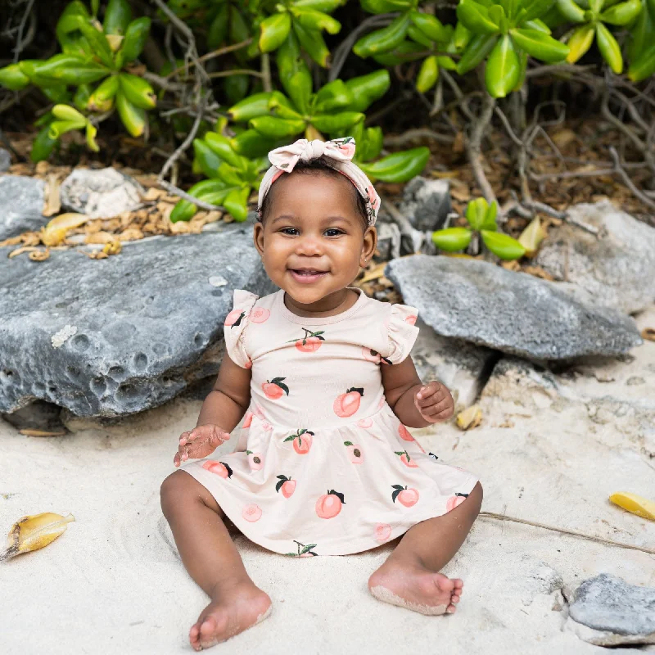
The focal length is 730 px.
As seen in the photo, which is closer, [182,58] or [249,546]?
[249,546]

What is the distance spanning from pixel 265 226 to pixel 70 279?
1.00 m

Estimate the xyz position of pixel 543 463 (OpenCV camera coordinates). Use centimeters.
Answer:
(71, 45, 240)

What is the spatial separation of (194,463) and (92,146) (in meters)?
1.73

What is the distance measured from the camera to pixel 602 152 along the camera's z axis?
4.26m

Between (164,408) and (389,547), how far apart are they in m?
1.06

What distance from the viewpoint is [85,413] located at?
2.36m

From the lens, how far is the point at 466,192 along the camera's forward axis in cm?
363

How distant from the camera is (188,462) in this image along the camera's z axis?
238 cm

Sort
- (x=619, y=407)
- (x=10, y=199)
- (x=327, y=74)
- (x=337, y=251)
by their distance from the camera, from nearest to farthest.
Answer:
(x=337, y=251), (x=619, y=407), (x=10, y=199), (x=327, y=74)

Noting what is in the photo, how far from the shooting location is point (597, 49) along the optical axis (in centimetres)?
440

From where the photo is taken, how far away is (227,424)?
2234 millimetres

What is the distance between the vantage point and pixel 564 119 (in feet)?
15.3

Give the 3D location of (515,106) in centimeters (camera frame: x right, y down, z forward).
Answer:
(94, -110, 364)

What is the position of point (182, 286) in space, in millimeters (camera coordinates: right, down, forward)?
(-505, -141, 2541)

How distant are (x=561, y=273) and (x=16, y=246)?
7.77 feet

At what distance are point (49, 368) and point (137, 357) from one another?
0.96ft

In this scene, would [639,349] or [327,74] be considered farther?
[327,74]

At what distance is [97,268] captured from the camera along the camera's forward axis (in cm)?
274

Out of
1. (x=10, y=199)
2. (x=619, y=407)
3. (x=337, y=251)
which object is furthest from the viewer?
(x=10, y=199)

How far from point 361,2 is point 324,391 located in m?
1.73

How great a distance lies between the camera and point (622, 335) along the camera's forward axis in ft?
9.33

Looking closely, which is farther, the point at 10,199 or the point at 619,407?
the point at 10,199
